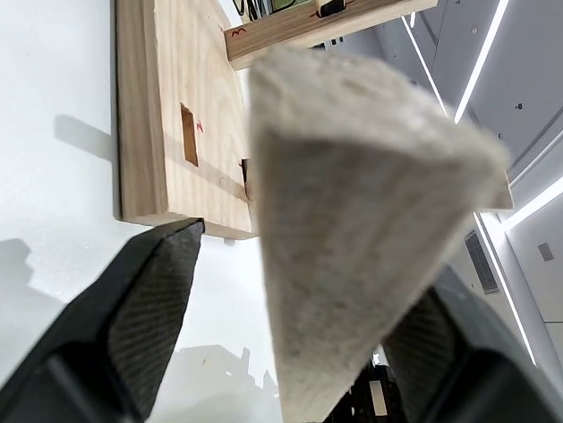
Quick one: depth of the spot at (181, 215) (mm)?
About 138 mm
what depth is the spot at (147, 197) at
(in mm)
About 131 mm
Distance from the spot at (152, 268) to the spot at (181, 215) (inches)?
About 3.1 in
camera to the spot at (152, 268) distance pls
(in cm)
About 6.4 cm
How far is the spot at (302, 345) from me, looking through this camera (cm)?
About 6.7 cm
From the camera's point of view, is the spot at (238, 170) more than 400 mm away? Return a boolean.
False
